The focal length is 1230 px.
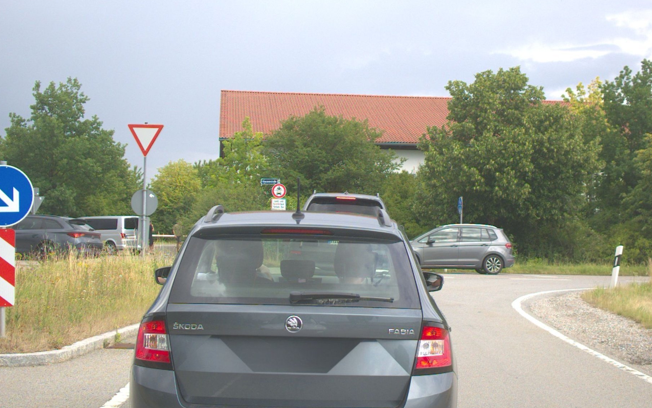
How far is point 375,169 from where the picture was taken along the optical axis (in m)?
56.2

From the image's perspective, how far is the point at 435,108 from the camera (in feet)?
250

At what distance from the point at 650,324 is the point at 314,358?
13.5 metres

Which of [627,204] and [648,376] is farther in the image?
[627,204]

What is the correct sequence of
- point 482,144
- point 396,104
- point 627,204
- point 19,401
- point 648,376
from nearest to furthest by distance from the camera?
point 19,401 → point 648,376 → point 482,144 → point 627,204 → point 396,104

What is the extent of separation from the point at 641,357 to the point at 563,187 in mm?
36511

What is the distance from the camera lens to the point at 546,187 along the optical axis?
167 feet

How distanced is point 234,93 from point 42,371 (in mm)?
67733

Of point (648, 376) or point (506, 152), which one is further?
point (506, 152)

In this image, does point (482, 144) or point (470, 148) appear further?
point (482, 144)

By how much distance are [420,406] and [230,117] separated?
6556cm

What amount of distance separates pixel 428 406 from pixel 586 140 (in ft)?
150

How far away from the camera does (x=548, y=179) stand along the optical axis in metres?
50.4

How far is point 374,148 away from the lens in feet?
188

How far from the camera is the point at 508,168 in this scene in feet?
163

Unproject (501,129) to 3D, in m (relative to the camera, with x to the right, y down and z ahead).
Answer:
(7.14, -3.03, 50.26)

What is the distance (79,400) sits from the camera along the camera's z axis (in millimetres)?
9302

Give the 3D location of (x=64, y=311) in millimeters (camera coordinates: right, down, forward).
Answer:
(-3025, 1230, 14211)

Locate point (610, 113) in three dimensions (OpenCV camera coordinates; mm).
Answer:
(13278, -4198, 57479)

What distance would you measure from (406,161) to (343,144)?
1042cm

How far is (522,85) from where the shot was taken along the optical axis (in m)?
51.8

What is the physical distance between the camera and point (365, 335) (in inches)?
216

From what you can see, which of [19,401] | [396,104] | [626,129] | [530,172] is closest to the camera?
[19,401]
